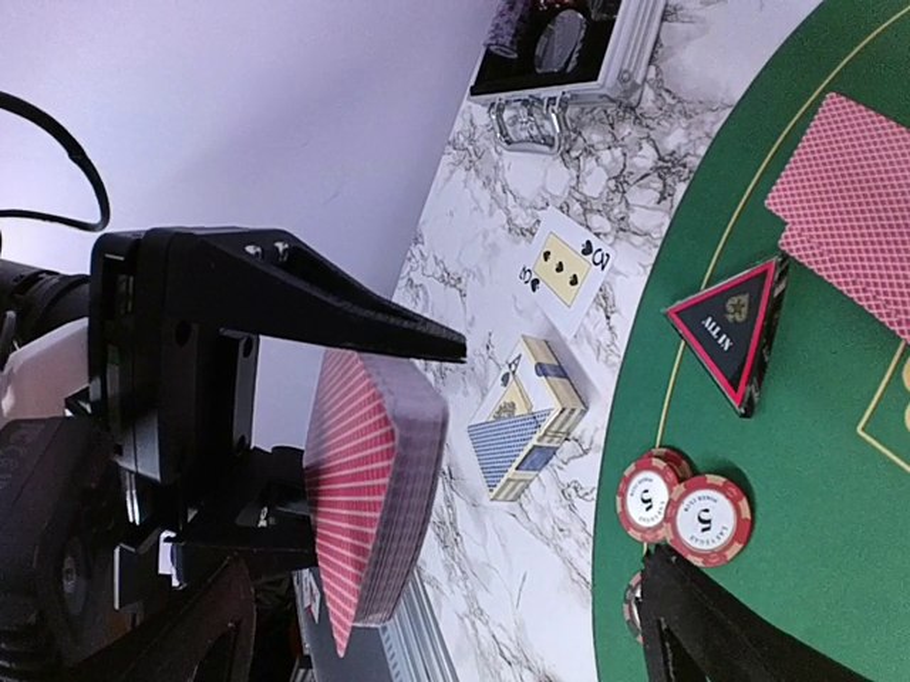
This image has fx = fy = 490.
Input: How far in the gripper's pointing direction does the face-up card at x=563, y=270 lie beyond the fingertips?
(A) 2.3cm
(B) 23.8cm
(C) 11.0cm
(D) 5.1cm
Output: B
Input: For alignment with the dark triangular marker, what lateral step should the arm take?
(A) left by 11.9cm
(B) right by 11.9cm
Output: B
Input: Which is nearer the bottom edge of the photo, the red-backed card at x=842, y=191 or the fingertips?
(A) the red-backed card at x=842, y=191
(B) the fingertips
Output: B
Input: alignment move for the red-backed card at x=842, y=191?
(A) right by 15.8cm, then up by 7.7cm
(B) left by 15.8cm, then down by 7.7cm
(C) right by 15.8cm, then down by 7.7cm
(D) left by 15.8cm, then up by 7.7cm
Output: A
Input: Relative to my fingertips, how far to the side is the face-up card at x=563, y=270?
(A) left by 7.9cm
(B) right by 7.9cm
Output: B
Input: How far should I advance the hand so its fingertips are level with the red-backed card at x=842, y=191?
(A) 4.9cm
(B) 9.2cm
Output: B
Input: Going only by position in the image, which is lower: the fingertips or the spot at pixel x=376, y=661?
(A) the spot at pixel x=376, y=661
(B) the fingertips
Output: A
